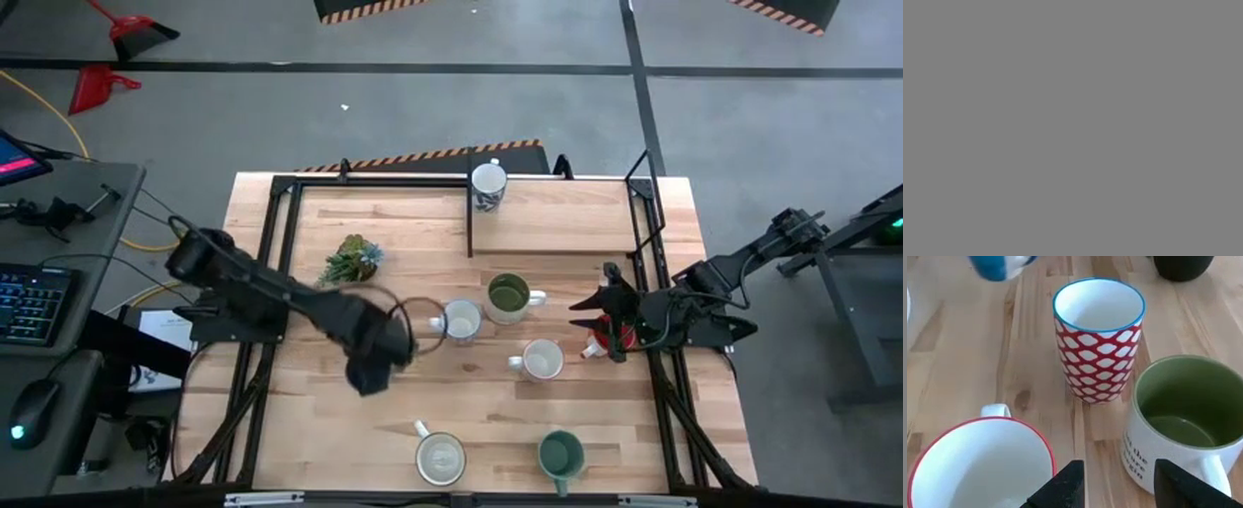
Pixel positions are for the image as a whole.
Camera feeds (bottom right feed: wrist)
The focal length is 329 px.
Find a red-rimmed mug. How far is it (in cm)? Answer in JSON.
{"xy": [979, 483], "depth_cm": 24.9}
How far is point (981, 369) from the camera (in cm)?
39.1
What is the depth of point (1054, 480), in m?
0.087
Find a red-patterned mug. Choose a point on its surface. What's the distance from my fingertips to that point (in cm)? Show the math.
Where the fingertips would meet: at (1122, 474), depth: about 10.9 cm
Red-patterned mug: at (1098, 336), depth: about 27.3 cm
Forward = object depth - fingertip depth = 27.3 - 10.9 = 16.4 cm
Right of the fingertips: about -0.4 cm
Down from the fingertips: about -8.7 cm
Distance = sqrt(forward^2 + right^2 + down^2) = sqrt(16.4^2 + (-0.4)^2 + (-8.7)^2) = 18.6 cm
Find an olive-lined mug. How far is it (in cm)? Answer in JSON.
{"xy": [1191, 427], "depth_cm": 33.0}
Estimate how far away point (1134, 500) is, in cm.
29.2
